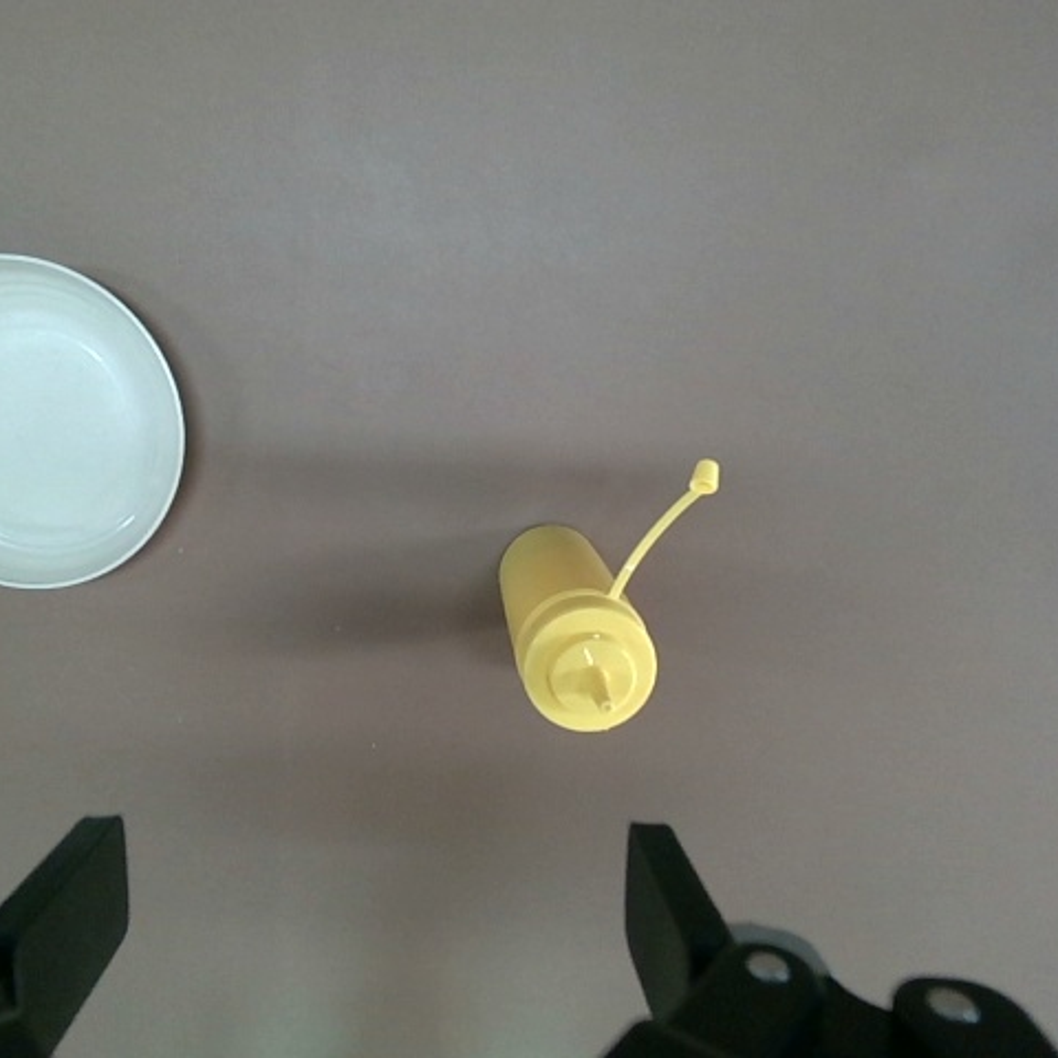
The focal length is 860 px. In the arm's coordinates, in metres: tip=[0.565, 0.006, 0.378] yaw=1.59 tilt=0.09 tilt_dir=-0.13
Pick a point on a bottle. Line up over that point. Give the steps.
Bottle: pixel (578, 640)
Where the gripper would land: (424, 503)
Offset right in the image ≈ 0.071 m
Offset up in the image ≈ -0.033 m
Image right, in the arm's axes = (cos(yaw), sin(yaw)) = (cos(1.59), sin(1.59)) = (-0.019, 1.000)
Image up, in the arm's axes = (-sin(yaw), cos(yaw)) = (-1.000, -0.019)
Move = offset right * image right + offset up * image up = 0.071 * (-0.019, 1.000) + (-0.033) * (-1.000, -0.019) = (0.032, 0.072) m
Target = tip + move = (0.565, 0.006) + (0.032, 0.072) = (0.597, 0.078) m
Distance to move = sqrt(0.032^2 + 0.072^2) = 0.079 m
Lined up before the move (within 0.02 m)? 0.079 >= 0.02, so no
